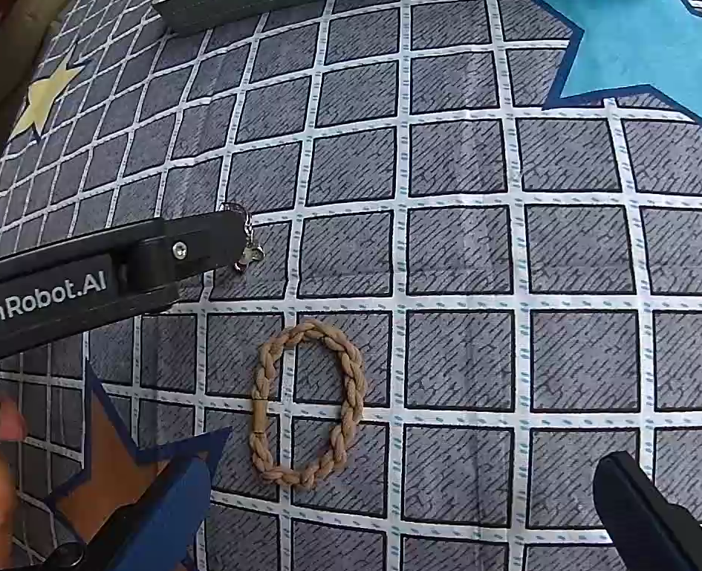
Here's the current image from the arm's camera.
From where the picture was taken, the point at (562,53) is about 163mm away.
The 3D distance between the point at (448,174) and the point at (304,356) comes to 87mm.
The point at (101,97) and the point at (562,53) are 304mm apart.
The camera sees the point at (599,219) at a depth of 141mm.
